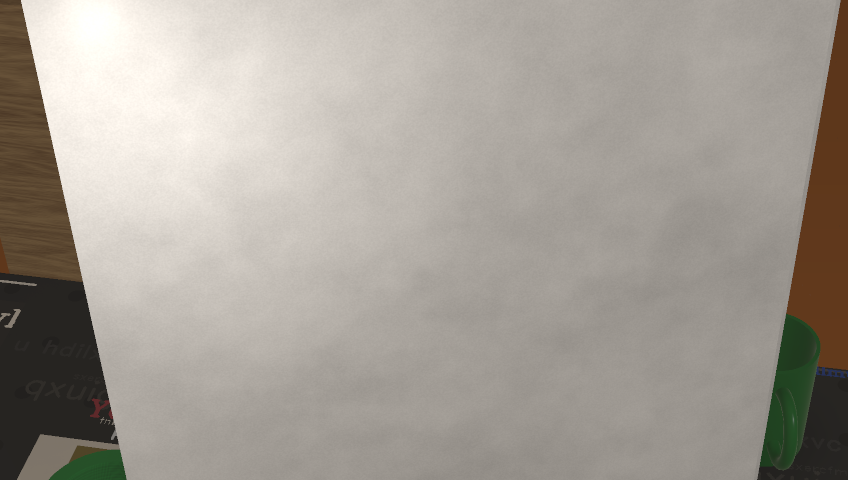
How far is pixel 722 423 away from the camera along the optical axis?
2.330ft

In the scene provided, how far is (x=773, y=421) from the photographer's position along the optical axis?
1112mm

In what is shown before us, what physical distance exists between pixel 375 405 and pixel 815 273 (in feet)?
7.083

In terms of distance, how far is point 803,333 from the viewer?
3.684ft

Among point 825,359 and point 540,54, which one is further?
point 825,359

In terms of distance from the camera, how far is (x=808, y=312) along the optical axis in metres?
2.611

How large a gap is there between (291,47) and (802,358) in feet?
2.317

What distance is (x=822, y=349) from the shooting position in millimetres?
2541

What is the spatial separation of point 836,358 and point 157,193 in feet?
6.984

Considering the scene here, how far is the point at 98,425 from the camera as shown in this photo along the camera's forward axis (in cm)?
119.2

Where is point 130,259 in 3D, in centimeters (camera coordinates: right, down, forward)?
(-10.9, 0.7, 57.0)

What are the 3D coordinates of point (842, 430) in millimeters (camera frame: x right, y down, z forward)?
(320, 146, 1170)

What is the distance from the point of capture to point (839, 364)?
8.245ft

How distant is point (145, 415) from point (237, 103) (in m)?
0.153

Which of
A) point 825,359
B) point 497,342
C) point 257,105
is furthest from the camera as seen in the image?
point 825,359

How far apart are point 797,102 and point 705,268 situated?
0.278 ft

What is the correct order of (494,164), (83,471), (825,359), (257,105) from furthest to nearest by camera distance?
1. (825,359)
2. (83,471)
3. (494,164)
4. (257,105)

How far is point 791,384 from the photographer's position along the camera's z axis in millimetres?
1089

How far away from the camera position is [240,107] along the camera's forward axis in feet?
1.769

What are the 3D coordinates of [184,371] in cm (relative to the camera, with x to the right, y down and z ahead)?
(-9.6, 5.3, 61.1)

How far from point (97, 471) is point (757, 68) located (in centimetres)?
67.4

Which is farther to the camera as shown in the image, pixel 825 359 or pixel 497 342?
pixel 825 359
